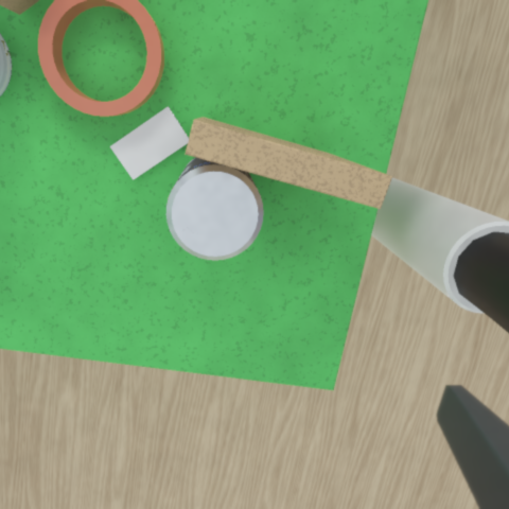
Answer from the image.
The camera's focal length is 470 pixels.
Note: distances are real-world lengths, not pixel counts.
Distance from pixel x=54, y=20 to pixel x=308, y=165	25 cm
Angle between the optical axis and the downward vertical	17 deg
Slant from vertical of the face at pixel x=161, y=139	90 deg
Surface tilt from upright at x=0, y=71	0 deg
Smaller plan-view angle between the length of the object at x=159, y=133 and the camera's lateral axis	32 deg
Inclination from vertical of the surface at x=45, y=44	90 deg
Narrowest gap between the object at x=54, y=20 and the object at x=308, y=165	5 cm
